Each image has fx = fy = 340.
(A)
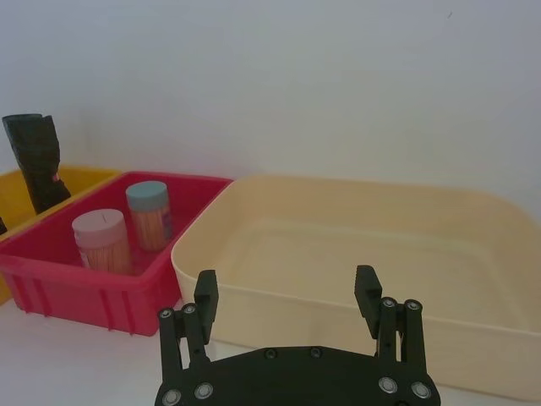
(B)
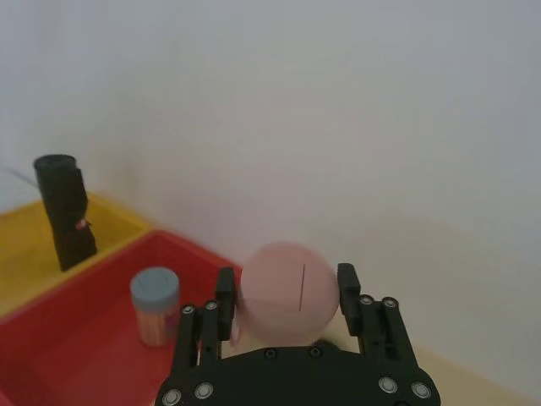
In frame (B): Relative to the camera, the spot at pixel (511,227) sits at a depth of 10.5 inches.
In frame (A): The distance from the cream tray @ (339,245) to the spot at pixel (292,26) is 11.3 inches.
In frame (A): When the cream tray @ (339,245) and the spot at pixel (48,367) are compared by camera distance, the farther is the cream tray @ (339,245).
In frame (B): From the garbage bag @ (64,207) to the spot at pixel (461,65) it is 17.4 inches.
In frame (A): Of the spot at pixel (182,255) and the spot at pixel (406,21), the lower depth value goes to the spot at pixel (182,255).
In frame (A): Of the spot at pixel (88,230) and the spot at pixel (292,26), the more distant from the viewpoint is the spot at pixel (292,26).
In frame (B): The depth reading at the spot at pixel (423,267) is 12.5 inches.
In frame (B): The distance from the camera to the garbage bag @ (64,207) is 16.1 inches.
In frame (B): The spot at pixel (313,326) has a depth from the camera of 6.0 inches.
